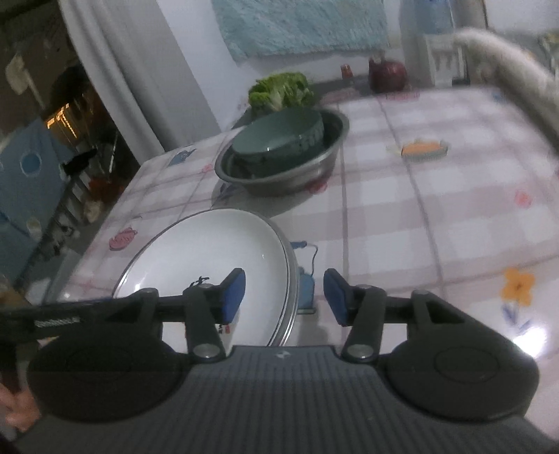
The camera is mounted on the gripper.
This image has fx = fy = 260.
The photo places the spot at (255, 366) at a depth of 0.05 metres.
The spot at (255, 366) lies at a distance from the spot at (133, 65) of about 1.75 metres.
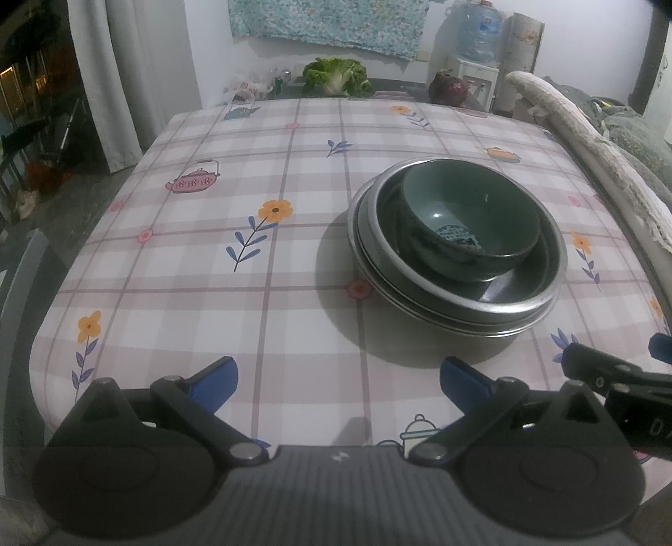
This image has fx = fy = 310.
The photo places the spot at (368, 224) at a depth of 0.23 metres.
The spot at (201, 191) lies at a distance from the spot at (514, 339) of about 0.37 metres.
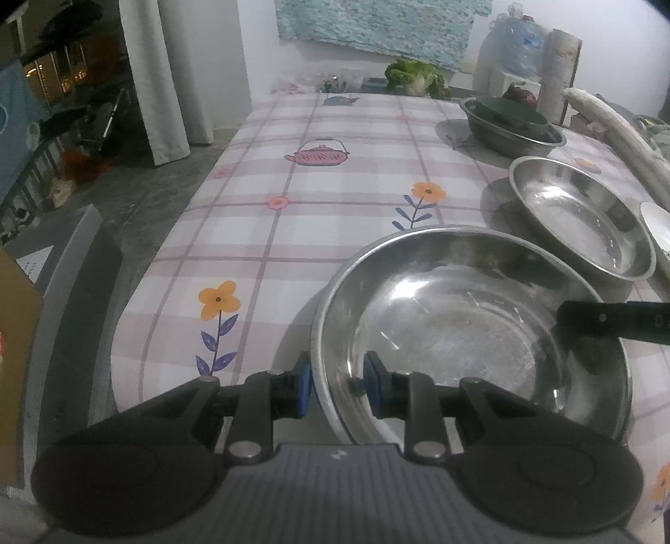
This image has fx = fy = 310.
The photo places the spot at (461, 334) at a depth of 0.19 metres.
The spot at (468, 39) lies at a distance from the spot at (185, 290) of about 2.23 metres.
